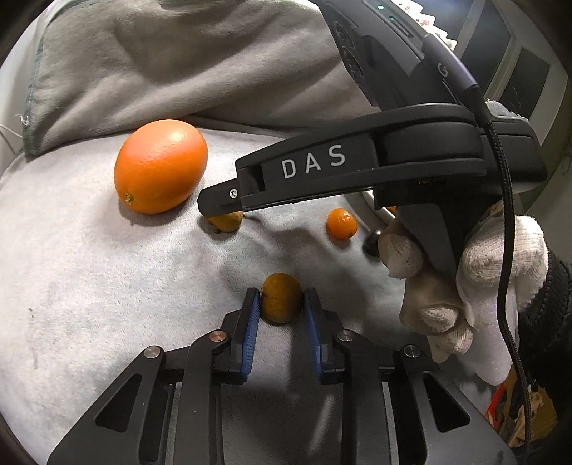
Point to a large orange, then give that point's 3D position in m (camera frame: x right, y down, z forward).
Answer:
(161, 166), at (-0.071, -0.042, 0.112)

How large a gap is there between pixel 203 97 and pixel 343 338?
249 mm

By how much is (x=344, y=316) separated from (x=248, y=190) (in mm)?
106

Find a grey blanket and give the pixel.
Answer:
(89, 286)

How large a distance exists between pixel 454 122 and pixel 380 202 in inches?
2.30

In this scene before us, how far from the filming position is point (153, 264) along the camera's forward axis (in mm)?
116

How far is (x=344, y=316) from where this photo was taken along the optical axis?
0.136 meters

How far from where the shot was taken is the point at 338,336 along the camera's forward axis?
3.06 inches

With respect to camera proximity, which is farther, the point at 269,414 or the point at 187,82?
the point at 187,82

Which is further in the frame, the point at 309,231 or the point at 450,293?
the point at 309,231

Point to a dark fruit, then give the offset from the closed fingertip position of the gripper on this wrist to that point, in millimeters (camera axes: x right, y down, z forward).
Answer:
[372, 243], offset (78, -30, 47)

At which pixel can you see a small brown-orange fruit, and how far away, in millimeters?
[281, 297], 114 millimeters

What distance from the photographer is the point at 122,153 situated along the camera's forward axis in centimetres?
10.5

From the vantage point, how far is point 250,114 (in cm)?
24.8

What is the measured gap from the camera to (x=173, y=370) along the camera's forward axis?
63 millimetres

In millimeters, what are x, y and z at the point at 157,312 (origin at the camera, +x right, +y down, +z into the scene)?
(-66, 40, 99)

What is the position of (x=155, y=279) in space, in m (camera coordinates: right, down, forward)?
(-0.073, 0.024, 0.111)

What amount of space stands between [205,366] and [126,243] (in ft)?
0.332

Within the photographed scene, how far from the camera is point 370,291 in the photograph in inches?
6.15

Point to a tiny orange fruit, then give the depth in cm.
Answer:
(341, 224), 17.4 cm

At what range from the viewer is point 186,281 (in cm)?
11.8

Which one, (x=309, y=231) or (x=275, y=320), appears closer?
(x=275, y=320)
